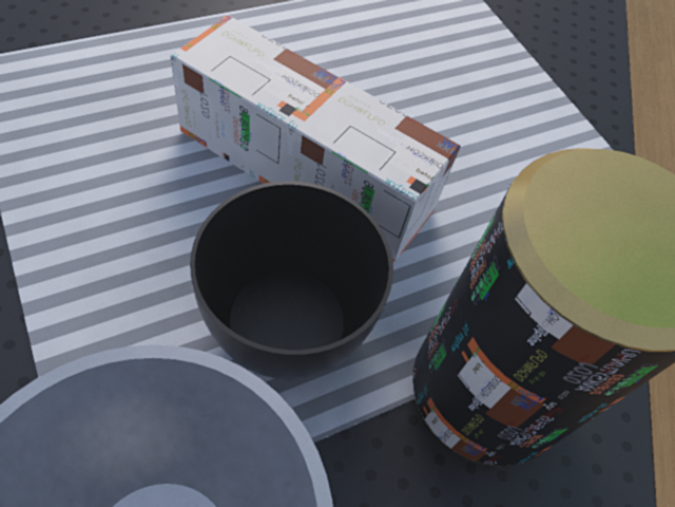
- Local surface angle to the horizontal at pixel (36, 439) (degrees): 70°
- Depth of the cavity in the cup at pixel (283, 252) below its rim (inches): 1.9 inches
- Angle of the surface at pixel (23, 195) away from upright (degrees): 90°
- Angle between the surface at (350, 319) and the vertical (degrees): 26°
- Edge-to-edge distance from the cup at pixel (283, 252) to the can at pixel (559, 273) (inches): 0.8 inches
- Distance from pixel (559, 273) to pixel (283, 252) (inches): 5.7 inches
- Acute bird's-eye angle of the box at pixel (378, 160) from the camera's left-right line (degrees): 34°
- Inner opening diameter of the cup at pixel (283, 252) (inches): 2.8 inches
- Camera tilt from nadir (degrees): 33°
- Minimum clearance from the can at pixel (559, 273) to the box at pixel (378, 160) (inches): 1.5 inches
